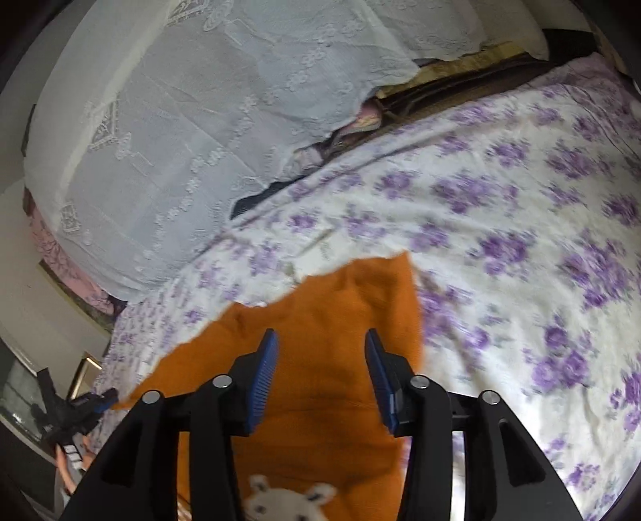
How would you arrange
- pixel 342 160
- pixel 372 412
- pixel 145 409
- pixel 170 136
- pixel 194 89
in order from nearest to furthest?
pixel 145 409, pixel 372 412, pixel 342 160, pixel 194 89, pixel 170 136

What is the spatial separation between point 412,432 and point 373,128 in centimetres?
55.8

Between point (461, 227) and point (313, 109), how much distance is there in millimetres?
402

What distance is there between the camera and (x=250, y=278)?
0.393m

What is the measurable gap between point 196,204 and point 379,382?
2.275ft

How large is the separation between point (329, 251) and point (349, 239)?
2.9cm

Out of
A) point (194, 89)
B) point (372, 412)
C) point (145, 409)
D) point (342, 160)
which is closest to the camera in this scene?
point (145, 409)

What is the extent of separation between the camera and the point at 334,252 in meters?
0.300

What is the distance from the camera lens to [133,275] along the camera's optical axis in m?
0.777

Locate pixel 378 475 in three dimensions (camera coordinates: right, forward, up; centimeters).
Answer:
(3.2, 10.4, -11.8)

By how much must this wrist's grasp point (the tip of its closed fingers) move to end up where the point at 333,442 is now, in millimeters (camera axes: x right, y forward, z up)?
(6, 7, -77)

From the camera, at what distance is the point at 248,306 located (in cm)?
32.0

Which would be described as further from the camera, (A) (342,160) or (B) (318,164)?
(B) (318,164)

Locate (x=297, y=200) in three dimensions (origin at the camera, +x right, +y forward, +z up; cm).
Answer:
(-4.4, 41.0, 12.3)

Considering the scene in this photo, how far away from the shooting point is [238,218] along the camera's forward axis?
1.749 ft

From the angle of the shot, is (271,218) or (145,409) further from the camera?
(271,218)

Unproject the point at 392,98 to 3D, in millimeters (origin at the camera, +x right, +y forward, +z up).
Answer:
(147, 412, 369)

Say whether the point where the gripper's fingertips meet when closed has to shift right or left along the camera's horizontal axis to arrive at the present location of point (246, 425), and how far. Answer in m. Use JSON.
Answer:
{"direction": "left", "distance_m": 0.025}

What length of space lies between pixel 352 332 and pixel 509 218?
0.575 ft

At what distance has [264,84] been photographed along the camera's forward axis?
401 millimetres

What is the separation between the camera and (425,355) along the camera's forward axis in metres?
0.152

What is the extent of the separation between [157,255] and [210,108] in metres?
0.536

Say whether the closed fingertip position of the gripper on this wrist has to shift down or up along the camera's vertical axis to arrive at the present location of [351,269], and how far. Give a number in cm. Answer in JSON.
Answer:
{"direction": "up", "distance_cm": 3.9}

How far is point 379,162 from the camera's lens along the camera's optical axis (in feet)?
1.046

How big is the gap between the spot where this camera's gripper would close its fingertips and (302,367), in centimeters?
8.1

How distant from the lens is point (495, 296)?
14.6cm

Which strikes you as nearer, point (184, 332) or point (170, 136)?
point (184, 332)
